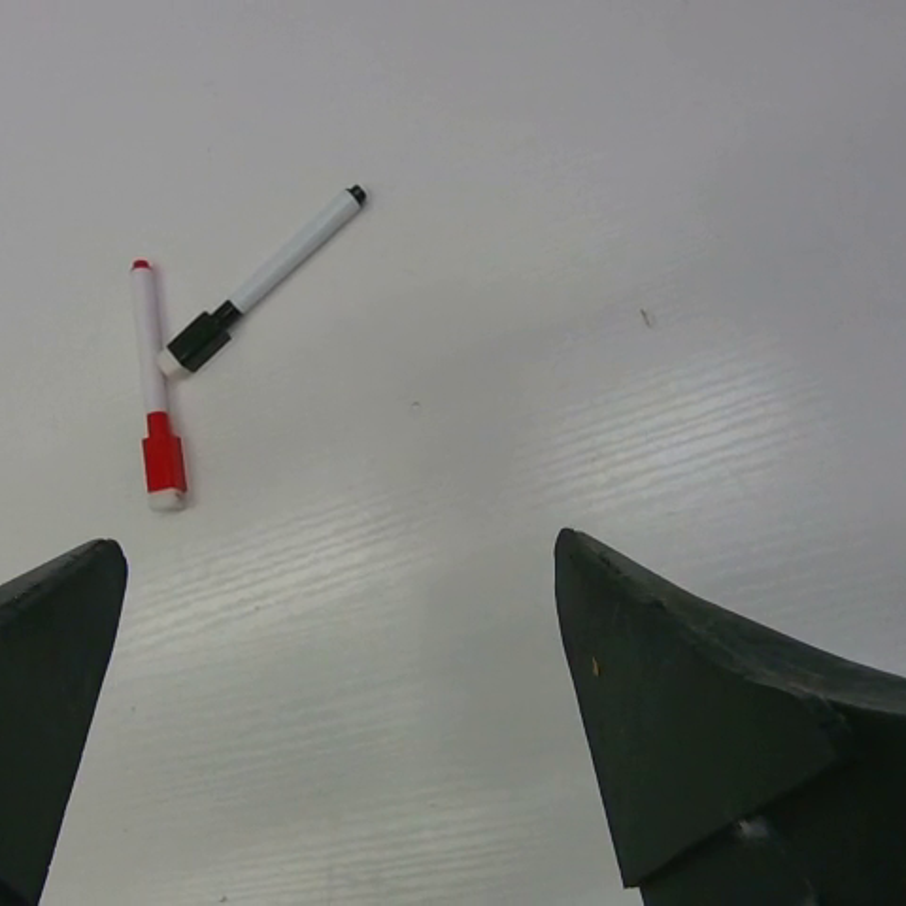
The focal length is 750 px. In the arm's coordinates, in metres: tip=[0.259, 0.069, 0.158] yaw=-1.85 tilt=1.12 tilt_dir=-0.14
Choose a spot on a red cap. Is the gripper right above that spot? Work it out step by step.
Red cap: at (163, 448)
Where the gripper would land: (455, 586)
Gap right in the picture: about -0.115 m
Gap up in the picture: about 0.057 m
Picture right, in the arm's axes = (cos(yaw), sin(yaw)) = (cos(-1.85), sin(-1.85)) = (-0.276, -0.961)
Picture up, in the arm's axes = (-sin(yaw), cos(yaw)) = (0.961, -0.276)
Move = gap right * picture right + gap up * picture up = -0.115 * (-0.276, -0.961) + 0.057 * (0.961, -0.276) = (0.087, 0.095) m
Goal = tip + move = (0.259, 0.069) + (0.087, 0.095) = (0.346, 0.164) m
Length of the move = sqrt(0.087^2 + 0.095^2) = 0.129 m
Lined up (within 0.02 m)? 0.129 >= 0.02, so no
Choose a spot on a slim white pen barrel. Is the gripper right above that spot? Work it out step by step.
Slim white pen barrel: at (297, 250)
Where the gripper would land: (455, 586)
Gap right in the picture: about -0.057 m
Gap up in the picture: about 0.138 m
Picture right, in the arm's axes = (cos(yaw), sin(yaw)) = (cos(-1.85), sin(-1.85)) = (-0.276, -0.961)
Picture up, in the arm's axes = (-sin(yaw), cos(yaw)) = (0.961, -0.276)
Move = gap right * picture right + gap up * picture up = -0.057 * (-0.276, -0.961) + 0.138 * (0.961, -0.276) = (0.148, 0.017) m
Goal = tip + move = (0.259, 0.069) + (0.148, 0.017) = (0.407, 0.086) m
Length of the move = sqrt(0.148^2 + 0.017^2) = 0.149 m
Lined up (within 0.02 m)? 0.149 >= 0.02, so no
